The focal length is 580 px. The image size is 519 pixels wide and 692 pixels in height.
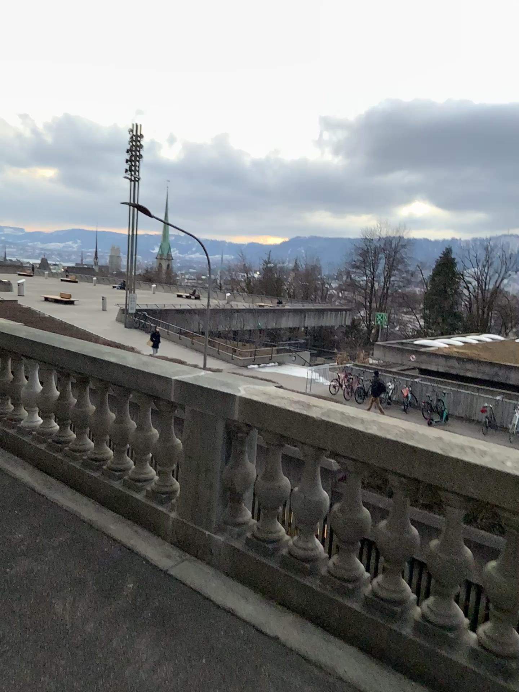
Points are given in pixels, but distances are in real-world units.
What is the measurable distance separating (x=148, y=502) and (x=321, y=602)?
1402 mm

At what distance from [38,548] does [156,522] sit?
0.72 meters

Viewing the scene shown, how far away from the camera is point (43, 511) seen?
393cm

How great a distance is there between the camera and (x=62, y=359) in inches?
176

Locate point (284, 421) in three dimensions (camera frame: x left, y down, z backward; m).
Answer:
(-0.13, 0.43, -3.00)

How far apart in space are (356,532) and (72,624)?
143 cm

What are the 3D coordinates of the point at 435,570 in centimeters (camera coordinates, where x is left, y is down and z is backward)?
(-78, 103, -256)

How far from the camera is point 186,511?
3.52 meters

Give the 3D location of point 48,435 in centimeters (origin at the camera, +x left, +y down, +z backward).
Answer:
(173, 80, -475)

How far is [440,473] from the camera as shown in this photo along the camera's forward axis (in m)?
2.43

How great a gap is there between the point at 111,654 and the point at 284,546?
1.00 m

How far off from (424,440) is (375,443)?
216 mm

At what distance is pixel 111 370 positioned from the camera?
4.09m

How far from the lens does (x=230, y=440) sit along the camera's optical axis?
335 centimetres

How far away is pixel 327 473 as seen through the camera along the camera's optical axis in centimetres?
291

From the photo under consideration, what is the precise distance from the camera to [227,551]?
3.30 meters

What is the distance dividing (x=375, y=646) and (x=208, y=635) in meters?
0.80

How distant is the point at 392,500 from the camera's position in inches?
106
